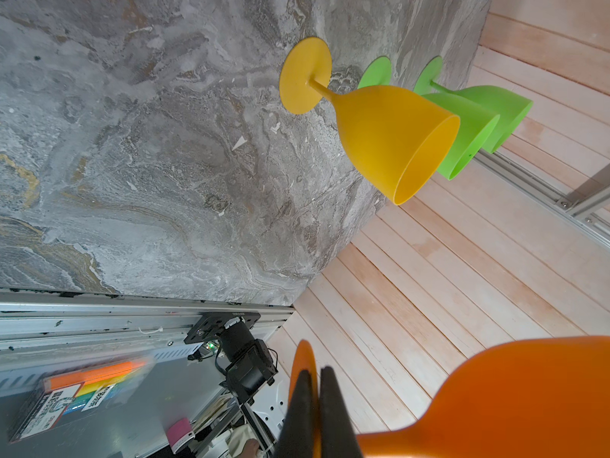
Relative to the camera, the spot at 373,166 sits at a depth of 212 mm.
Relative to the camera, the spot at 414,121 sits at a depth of 184 mm.
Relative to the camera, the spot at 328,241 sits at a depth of 640 mm.
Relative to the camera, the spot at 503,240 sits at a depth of 680 mm.
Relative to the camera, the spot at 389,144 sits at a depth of 194 mm.
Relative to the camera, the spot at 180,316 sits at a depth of 417 mm.
